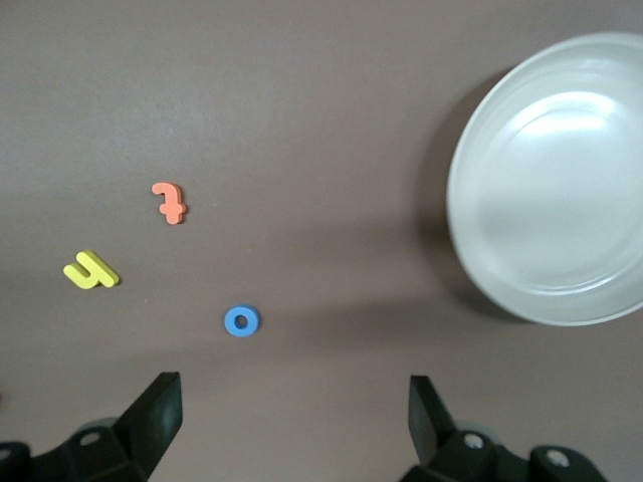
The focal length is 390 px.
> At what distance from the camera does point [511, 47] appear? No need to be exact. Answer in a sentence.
The estimated depth of point [511, 47] from the camera is 274 millimetres.
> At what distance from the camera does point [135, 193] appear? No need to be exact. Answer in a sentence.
The estimated depth of point [135, 193] from the camera is 287 millimetres.
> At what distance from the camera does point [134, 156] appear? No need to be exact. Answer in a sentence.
The estimated depth of point [134, 156] from the camera is 282 millimetres.
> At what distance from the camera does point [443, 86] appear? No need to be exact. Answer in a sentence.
The estimated depth of point [443, 86] from the camera is 277 millimetres.
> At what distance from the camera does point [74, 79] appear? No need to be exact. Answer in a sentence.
The estimated depth of point [74, 79] from the camera is 272 millimetres.
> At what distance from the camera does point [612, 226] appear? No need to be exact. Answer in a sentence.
The estimated depth of point [612, 226] from the camera is 293 millimetres.
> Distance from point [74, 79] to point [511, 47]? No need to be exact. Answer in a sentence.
distance from point [511, 47] to point [74, 79] is roughly 310 millimetres
